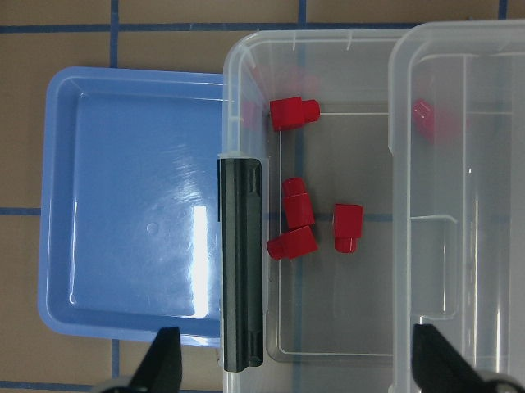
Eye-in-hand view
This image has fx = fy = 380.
If the arms must not cross, with one working from the image's left and the other from its right, which object goes to the left arm, the red block at pixel (347, 214) or the lid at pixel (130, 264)?
1: the red block 2: the lid
2: the lid
Which way, right or left, should the view swing so the shot moves off the lid and onto the red block at pixel (347, 214)?
1: right 2: left
1: right
